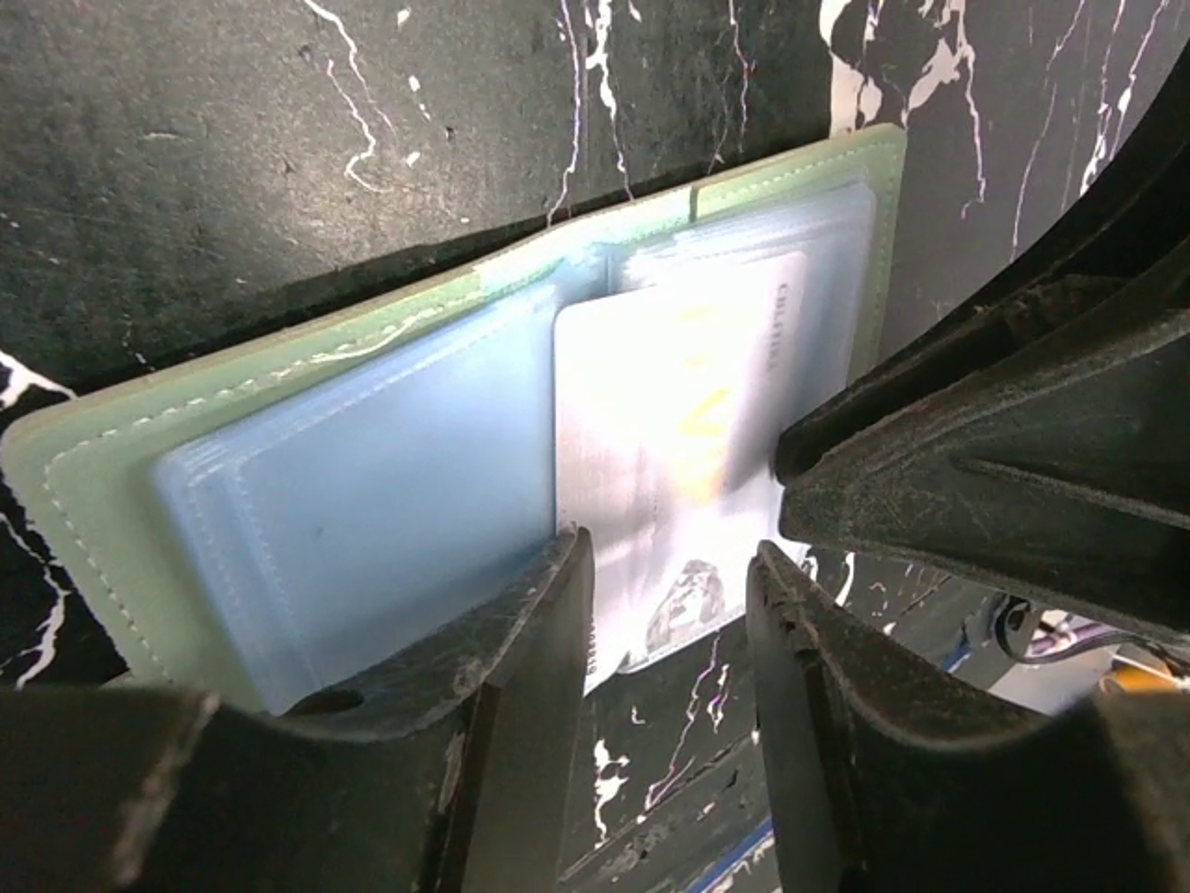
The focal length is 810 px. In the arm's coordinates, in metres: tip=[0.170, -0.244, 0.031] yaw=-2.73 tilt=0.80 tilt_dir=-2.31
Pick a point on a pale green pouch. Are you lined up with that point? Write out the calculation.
Pale green pouch: pixel (80, 456)
Spot straight below the gripper: (613, 515)
Gap right in the image ~ -0.075 m
Gap up in the image ~ 0.046 m
Image right, in the arm's axes = (cos(yaw), sin(yaw)) = (cos(-2.73), sin(-2.73)) = (-0.916, -0.400)
Image up, in the arm's axes = (-sin(yaw), cos(yaw)) = (0.400, -0.916)
Move = gap right * image right + gap up * image up = -0.075 * (-0.916, -0.400) + 0.046 * (0.400, -0.916) = (0.087, -0.012) m
Goal = tip + move = (0.170, -0.244) + (0.087, -0.012) = (0.257, -0.256) m
Length of the move = sqrt(0.087**2 + (-0.012)**2) = 0.088 m
Lined up (within 0.02 m)? 0.088 >= 0.02, so no
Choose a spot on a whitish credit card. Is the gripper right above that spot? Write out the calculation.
Whitish credit card: pixel (674, 399)
Spot straight below the gripper: (613, 515)
Gap right in the image ~ 0.015 m
Gap up in the image ~ 0.021 m
Image right, in the arm's axes = (cos(yaw), sin(yaw)) = (cos(-2.73), sin(-2.73)) = (-0.916, -0.400)
Image up, in the arm's axes = (-sin(yaw), cos(yaw)) = (0.400, -0.916)
Move = gap right * image right + gap up * image up = 0.015 * (-0.916, -0.400) + 0.021 * (0.400, -0.916) = (-0.005, -0.025) m
Goal = tip + move = (0.170, -0.244) + (-0.005, -0.025) = (0.165, -0.269) m
Length of the move = sqrt((-0.005)**2 + (-0.025)**2) = 0.025 m
Lined up (within 0.02 m)? 0.025 >= 0.02, so no
